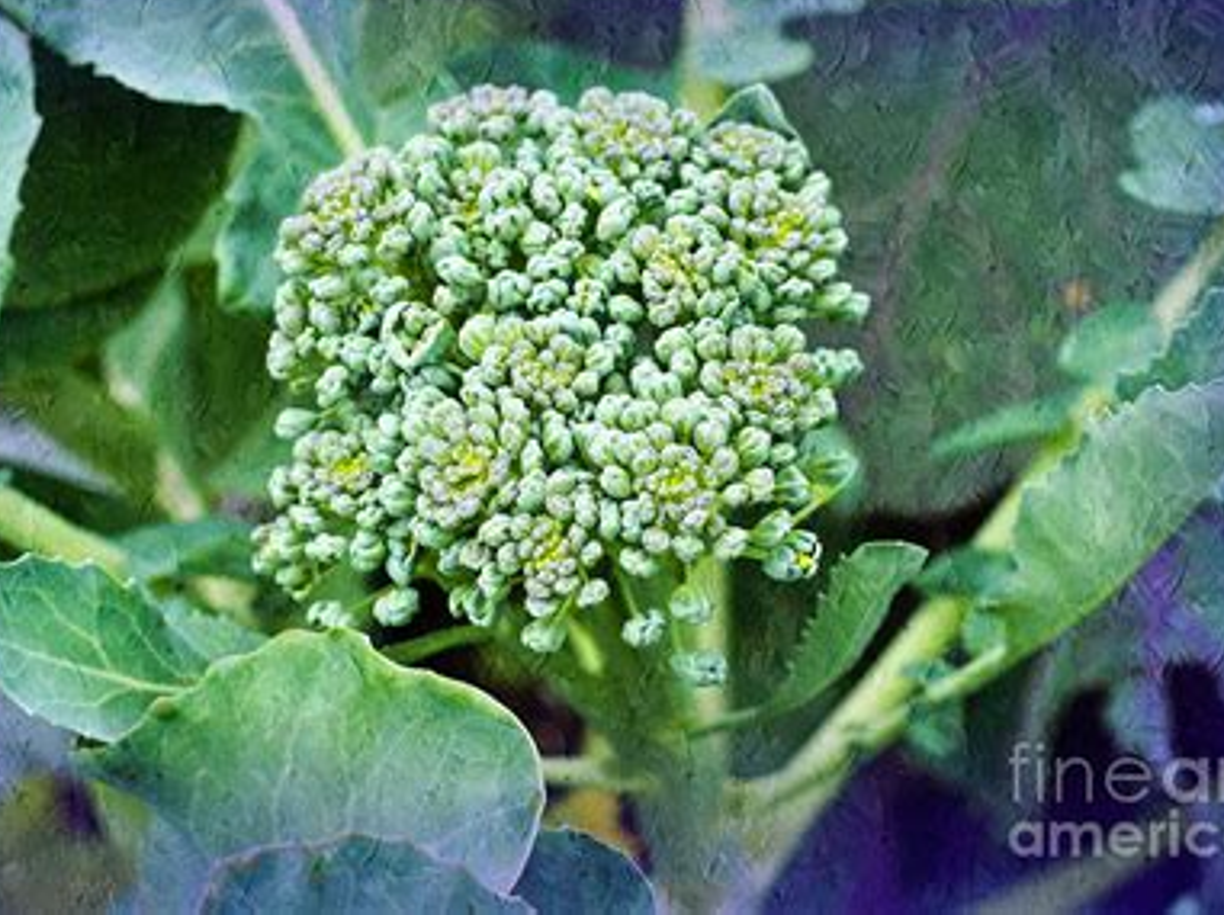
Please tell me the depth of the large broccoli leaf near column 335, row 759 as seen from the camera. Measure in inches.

The large broccoli leaf near column 335, row 759 appears at a camera distance of 17.5 in.

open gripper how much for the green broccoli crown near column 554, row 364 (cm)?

To grasp the green broccoli crown near column 554, row 364, the gripper must open about 8.8 cm.

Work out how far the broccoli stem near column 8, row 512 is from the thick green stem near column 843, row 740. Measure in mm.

A string stretched from the broccoli stem near column 8, row 512 to the thick green stem near column 843, row 740 would measure 128 mm.

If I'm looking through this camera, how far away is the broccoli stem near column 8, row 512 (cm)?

The broccoli stem near column 8, row 512 appears at a camera distance of 46.8 cm.

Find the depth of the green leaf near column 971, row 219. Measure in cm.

The distance between the lens and the green leaf near column 971, row 219 is 45.4 cm.

